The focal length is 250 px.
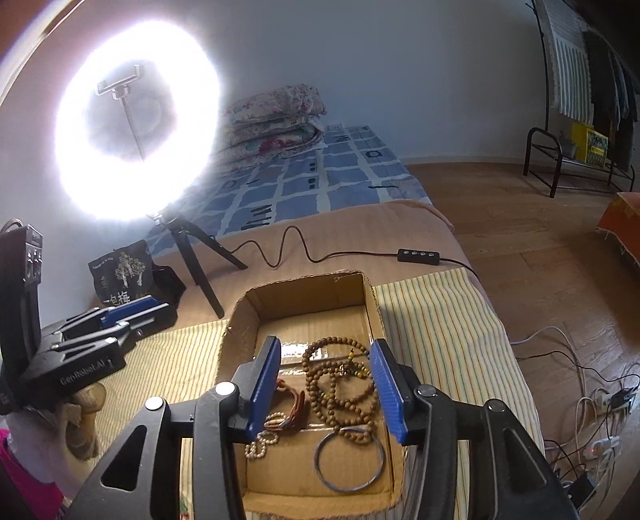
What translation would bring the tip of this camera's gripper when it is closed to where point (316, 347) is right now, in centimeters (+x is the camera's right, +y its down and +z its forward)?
(-0.8, 4.8, 16.4)

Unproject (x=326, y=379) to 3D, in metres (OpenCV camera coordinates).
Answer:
(0.005, 0.116, 0.265)

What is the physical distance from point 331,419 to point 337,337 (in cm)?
10.1

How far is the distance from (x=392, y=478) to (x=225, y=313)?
0.345 meters

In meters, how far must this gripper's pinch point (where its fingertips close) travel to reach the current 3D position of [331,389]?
0.151

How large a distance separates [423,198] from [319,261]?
31.1cm

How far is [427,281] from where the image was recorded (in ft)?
1.099

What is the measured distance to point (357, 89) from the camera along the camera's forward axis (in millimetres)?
1122

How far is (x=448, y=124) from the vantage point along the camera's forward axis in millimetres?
1220

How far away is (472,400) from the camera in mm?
209

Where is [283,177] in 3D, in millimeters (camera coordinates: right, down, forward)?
(-134, -353, 810)

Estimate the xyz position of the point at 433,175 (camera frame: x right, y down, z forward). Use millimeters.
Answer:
(672, -618, 1293)

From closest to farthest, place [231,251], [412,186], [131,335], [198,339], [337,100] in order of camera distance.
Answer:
[131,335], [198,339], [231,251], [412,186], [337,100]

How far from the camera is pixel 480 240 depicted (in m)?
0.838

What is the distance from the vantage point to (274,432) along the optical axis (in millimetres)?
226

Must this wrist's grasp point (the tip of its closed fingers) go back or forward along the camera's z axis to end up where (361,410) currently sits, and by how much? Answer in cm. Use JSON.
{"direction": "forward", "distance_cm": 9.7}

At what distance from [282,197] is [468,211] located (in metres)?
0.867

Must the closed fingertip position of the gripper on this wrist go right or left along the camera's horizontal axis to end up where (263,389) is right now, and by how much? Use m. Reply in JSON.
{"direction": "left", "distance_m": 0.023}

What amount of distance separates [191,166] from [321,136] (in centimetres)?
83.2

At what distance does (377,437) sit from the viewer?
205 millimetres

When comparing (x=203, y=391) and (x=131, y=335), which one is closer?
(x=131, y=335)

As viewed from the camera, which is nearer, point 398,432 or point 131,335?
point 398,432

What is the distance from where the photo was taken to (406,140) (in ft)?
4.396

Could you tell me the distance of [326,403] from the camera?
241mm

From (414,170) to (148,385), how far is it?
64.33 inches

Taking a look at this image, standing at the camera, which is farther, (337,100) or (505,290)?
(337,100)

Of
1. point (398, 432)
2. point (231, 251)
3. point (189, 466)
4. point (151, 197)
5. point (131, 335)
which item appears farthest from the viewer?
point (231, 251)
